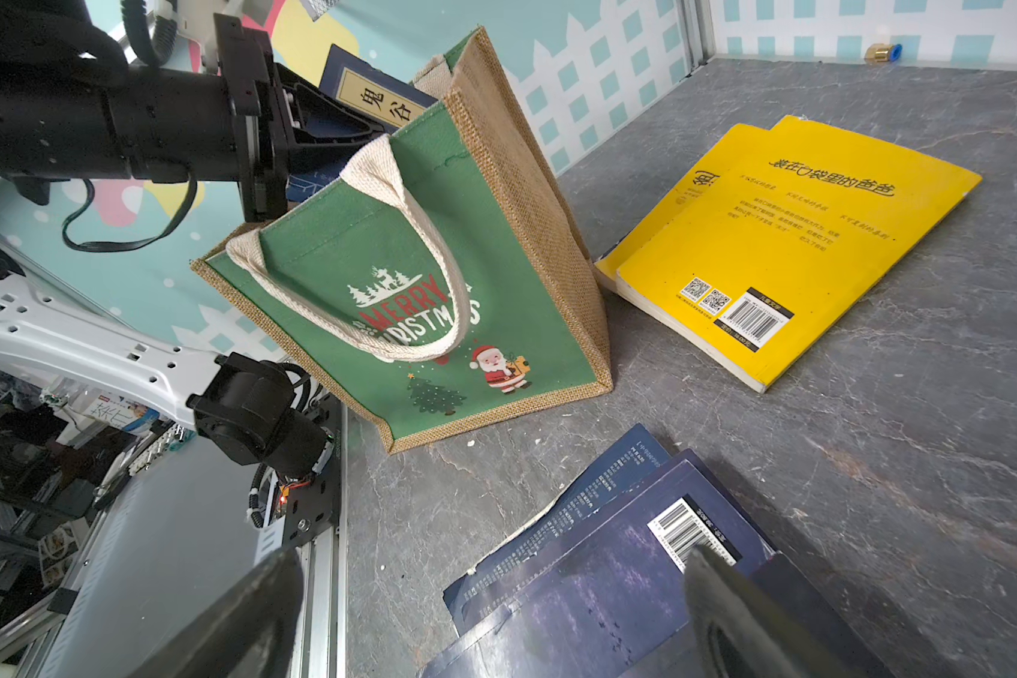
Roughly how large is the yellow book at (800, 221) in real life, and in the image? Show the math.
Actual size ≈ 21.3 cm
Edge pixels: (683, 336), (884, 141)
Size in pixels = √((884 - 683)² + (336 - 141)²) = 280 px
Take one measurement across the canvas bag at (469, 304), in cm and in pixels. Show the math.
Actual size ≈ 24.4 cm
Edge pixels: (349, 162), (554, 405)
Size in pixels = √((554 - 349)² + (405 - 162)²) = 318 px
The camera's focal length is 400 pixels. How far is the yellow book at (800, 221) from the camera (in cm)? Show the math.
Depth = focal length × actual size / size in pixels = 400 × 21.3 / 280 = 30.4 cm
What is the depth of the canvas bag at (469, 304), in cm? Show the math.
Depth = focal length × actual size / size in pixels = 400 × 24.4 / 318 = 30.7 cm
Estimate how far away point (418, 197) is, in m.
0.254
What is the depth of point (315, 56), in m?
0.539
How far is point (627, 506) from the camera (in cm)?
24.5
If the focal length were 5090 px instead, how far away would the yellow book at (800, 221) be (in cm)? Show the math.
Depth = focal length × actual size / size in pixels = 5090 × 21.3 / 280 = 387.2 cm
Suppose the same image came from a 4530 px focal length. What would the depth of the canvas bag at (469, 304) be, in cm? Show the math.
Depth = focal length × actual size / size in pixels = 4530 × 24.4 / 318 = 347.6 cm
